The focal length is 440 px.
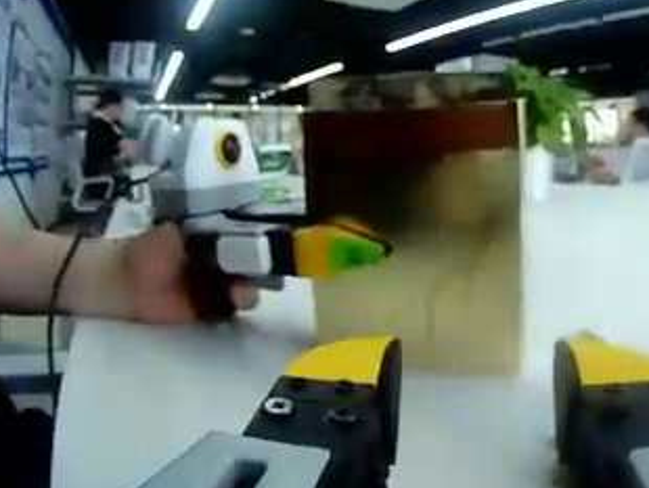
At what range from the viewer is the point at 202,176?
0.28 meters

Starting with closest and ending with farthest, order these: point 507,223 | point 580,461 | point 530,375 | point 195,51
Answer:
point 580,461 < point 507,223 < point 530,375 < point 195,51

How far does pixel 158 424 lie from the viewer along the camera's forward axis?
20.6cm

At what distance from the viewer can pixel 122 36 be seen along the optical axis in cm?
555.8

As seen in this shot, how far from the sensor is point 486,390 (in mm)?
224

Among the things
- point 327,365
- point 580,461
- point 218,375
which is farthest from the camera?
point 218,375

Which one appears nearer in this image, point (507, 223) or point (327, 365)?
point (327, 365)

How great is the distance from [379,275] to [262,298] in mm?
180

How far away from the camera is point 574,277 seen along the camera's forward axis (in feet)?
1.24

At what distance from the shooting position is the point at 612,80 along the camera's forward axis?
4.21m

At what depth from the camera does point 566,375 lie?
97 mm

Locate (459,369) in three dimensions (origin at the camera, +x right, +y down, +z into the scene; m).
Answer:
(0.071, 0.073, 0.238)

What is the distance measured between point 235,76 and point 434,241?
6.12 metres

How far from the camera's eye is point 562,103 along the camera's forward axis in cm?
80.6

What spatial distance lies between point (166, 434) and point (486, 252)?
0.19m

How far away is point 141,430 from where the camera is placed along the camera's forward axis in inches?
7.82

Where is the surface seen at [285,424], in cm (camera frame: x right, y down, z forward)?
(-1.0, 3.4, 8.1)

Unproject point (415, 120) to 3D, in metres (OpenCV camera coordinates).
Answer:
(0.045, -0.062, 0.213)

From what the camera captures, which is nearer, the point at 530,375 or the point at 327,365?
the point at 327,365

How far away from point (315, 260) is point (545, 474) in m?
0.15

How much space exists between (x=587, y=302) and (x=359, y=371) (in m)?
0.30

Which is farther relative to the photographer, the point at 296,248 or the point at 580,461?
the point at 296,248

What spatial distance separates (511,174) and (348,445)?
6.46 inches
